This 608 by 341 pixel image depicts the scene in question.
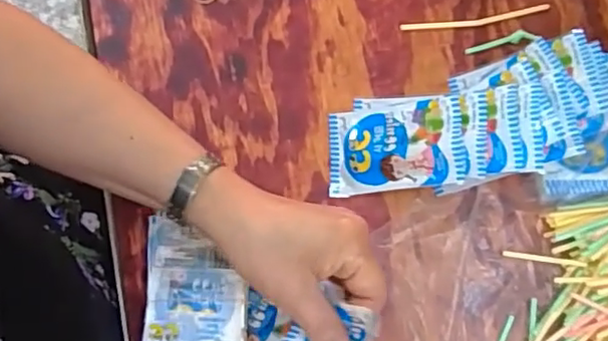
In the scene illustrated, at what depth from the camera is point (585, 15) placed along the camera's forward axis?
0.520 metres

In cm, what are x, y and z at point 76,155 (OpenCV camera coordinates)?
(-13.4, -0.9, 37.1)

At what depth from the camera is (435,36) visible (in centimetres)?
51.6

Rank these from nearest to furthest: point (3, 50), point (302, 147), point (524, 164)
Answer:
point (3, 50)
point (524, 164)
point (302, 147)

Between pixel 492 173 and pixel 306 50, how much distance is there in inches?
6.96

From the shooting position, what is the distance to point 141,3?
52.2cm

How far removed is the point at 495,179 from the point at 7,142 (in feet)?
1.112

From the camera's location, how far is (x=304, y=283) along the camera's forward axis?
35.7 centimetres

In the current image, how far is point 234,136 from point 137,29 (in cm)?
12.1

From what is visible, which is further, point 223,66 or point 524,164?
point 223,66

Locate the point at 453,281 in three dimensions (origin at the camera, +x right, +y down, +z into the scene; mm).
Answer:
(112, 83, 471)

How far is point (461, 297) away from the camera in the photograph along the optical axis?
0.477 metres

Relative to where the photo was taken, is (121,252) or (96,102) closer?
(96,102)

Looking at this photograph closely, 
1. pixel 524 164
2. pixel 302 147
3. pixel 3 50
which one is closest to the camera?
pixel 3 50

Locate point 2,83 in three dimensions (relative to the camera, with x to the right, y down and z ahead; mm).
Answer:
(-171, -49, 356)

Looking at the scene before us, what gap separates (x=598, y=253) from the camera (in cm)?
46.9

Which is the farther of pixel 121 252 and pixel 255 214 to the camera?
pixel 121 252

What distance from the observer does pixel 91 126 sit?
36.5cm

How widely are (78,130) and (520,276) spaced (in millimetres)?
334

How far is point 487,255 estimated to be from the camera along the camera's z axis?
483mm

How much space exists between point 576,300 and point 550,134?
0.416 ft

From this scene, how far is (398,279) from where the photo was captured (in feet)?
1.558

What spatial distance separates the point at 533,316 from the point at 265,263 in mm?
232
